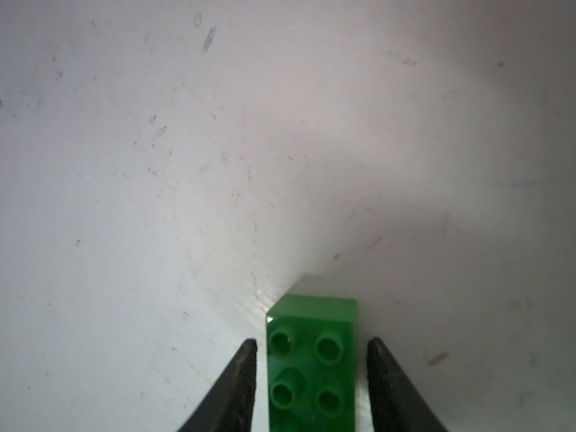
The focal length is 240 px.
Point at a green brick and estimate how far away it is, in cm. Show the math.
Pixel: (310, 324)
Edges: (268, 363), (355, 363)
Apparent size = 355 - 268 = 87 px
True size ≈ 3.1 cm
Depth = focal length · true size / apparent size = 240 · 3.1 / 87 = 8.6 cm
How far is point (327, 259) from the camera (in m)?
0.100
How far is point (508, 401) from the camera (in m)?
0.087
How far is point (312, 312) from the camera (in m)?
0.086
